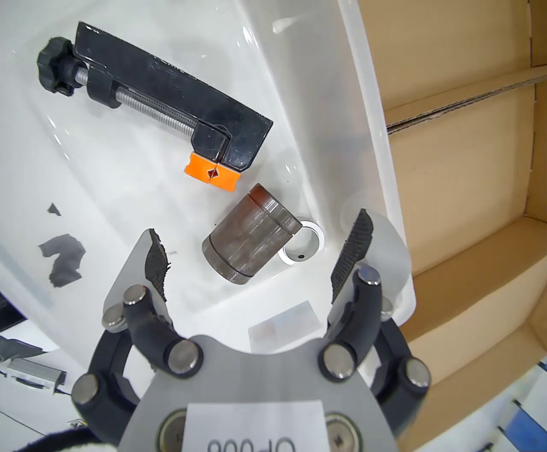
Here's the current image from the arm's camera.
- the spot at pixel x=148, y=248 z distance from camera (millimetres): 99
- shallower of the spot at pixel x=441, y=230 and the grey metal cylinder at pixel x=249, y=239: grey metal cylinder at pixel x=249, y=239
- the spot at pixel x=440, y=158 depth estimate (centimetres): 21
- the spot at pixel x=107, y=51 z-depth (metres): 0.09
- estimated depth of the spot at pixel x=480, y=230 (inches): 10
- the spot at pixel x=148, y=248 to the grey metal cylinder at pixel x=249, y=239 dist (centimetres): 7
